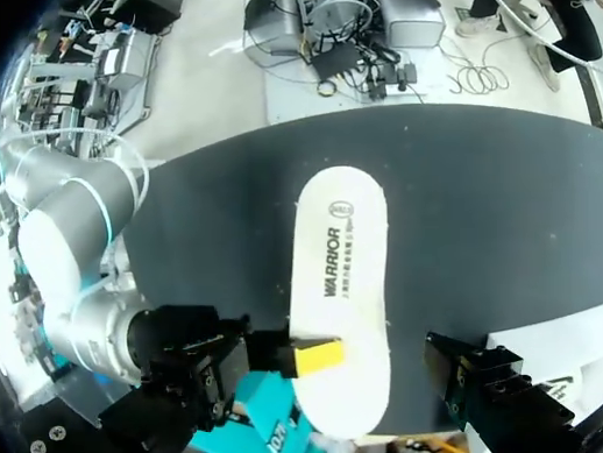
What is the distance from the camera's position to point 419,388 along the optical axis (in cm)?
35.7

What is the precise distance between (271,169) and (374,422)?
1.168 feet

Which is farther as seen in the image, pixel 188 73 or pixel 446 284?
pixel 188 73

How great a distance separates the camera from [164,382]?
57 millimetres

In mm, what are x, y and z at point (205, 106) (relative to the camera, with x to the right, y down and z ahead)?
(-564, -691, 1218)

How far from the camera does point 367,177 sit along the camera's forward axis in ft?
0.556

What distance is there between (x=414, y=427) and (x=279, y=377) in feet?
1.125

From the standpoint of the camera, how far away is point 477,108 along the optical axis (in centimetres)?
26.4

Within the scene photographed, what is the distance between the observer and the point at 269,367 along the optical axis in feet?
0.525

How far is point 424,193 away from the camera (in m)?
0.312

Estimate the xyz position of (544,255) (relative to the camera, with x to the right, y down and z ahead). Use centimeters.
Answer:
(39.2, 3.5, 25.3)

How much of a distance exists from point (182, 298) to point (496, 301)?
0.620 m

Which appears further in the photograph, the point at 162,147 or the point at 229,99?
the point at 162,147

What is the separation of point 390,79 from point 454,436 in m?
2.344

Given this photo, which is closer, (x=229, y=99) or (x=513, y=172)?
(x=513, y=172)

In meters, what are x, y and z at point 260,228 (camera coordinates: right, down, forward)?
(-0.067, 0.003, 0.397)

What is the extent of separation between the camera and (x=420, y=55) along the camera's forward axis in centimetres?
77.3

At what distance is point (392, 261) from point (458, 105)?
259mm

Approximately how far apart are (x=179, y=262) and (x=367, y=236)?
1.427ft

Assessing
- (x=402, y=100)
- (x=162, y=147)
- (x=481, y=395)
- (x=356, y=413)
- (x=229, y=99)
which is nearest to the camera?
(x=481, y=395)

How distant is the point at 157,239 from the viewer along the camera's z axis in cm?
48.6

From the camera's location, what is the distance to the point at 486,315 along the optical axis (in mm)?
301

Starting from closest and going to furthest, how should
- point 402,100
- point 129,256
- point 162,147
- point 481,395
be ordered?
point 481,395 → point 129,256 → point 402,100 → point 162,147
